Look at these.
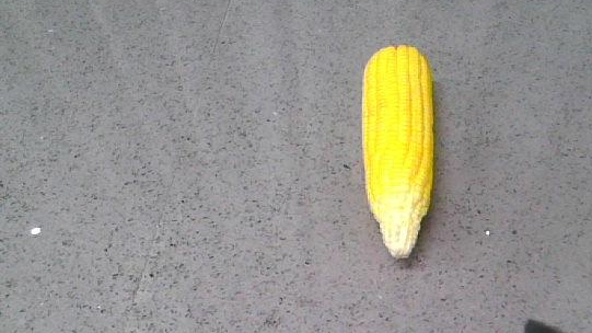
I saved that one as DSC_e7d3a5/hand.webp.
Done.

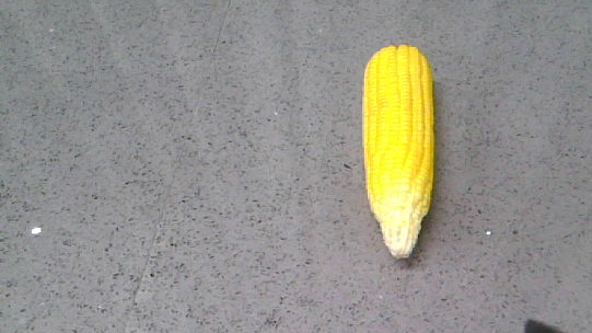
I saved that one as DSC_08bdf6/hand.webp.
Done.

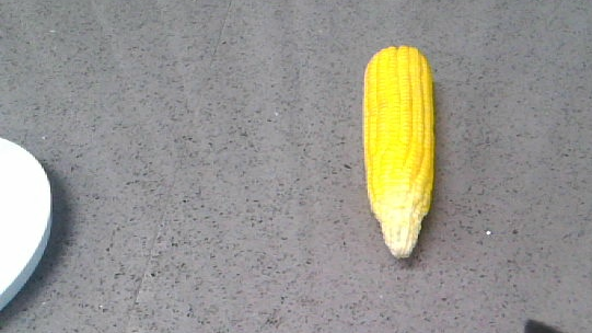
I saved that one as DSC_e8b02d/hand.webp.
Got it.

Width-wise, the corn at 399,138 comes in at 5 centimeters.
